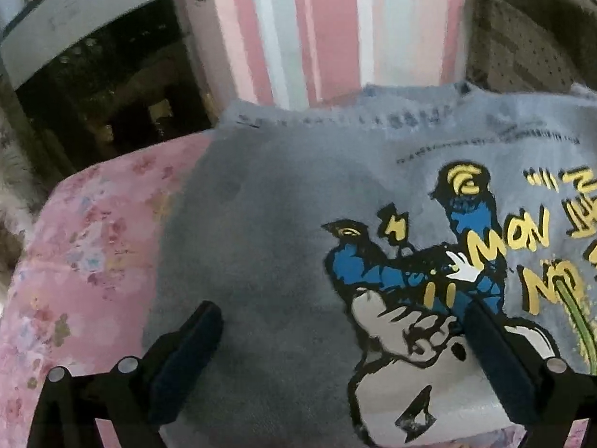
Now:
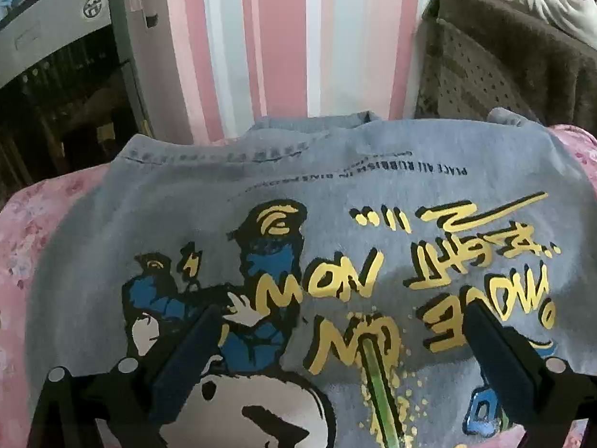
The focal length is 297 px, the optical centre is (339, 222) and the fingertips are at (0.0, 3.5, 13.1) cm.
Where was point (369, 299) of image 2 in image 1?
[549, 248]
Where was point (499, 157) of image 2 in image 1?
out of view
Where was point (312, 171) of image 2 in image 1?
[467, 136]
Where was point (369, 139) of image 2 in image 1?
[507, 109]
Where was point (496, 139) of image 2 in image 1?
[594, 115]
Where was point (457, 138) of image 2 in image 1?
[568, 112]
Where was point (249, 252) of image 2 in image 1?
[452, 211]
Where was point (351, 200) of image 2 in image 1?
[522, 162]
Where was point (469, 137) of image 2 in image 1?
[575, 111]
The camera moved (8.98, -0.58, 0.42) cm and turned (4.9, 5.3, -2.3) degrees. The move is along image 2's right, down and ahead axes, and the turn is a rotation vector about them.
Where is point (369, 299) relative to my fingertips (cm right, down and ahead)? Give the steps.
In image 1: (549, 248)
Lens distortion: too large to triangulate
Depth by eye: about 12.5 cm
Right of the camera: about 1.3 cm
Down from the camera: about 3.4 cm
From the fingertips = (right, down, depth) - fingertips = (1.3, 3.4, 12.5) - (0.0, 3.5, 13.1) = (1.3, -0.1, -0.6) cm
Between the fingers? yes
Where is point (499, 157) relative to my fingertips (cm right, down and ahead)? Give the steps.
In image 1: out of view, so can't triangulate
Depth by eye: about 18.4 cm
Right of the camera: about 11.3 cm
Down from the camera: about -4.5 cm
From the fingertips = (right, down, depth) - fingertips = (11.3, -4.5, 18.4) - (0.0, 3.5, 13.1) = (11.3, -8.0, 5.3) cm
Between the fingers? no
